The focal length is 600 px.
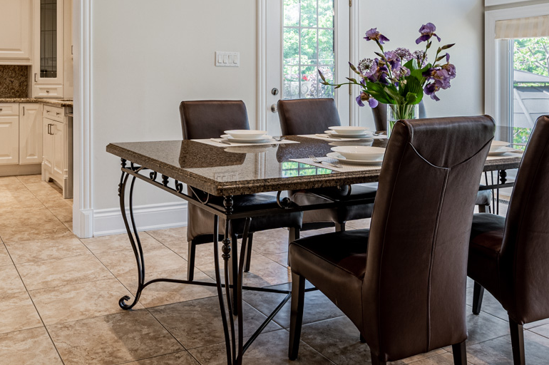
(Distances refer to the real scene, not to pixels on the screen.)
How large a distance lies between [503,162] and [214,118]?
4.84 feet

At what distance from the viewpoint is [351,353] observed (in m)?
2.50

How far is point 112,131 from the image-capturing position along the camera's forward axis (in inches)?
160

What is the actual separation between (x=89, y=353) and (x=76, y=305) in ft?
1.76

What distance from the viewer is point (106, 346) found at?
243cm

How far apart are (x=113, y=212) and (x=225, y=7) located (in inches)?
67.6

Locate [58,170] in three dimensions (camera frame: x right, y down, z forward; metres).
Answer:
(-2.11, -0.13, 5.65)

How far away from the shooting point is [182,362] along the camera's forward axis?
2.33m

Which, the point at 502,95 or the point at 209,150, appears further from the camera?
the point at 502,95

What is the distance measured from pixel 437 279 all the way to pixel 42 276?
2156mm

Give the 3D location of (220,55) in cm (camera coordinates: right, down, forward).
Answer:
(-41, -96, 441)

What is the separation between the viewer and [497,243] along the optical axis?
7.84ft

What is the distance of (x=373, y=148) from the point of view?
229 cm

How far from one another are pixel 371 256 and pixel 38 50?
547 cm

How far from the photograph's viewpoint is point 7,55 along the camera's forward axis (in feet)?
20.4

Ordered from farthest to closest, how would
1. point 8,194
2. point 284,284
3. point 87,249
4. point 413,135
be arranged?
point 8,194 > point 87,249 > point 284,284 > point 413,135

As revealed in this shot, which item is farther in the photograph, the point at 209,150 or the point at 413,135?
the point at 209,150

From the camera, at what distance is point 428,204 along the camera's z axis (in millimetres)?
1882

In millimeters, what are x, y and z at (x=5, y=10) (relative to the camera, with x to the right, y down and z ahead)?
(-2974, -1887, 6117)

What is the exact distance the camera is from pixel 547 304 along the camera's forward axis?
2.36 m

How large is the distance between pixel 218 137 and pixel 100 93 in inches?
52.2

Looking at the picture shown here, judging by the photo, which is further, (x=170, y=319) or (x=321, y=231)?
(x=321, y=231)

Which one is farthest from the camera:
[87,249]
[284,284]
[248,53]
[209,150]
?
[248,53]
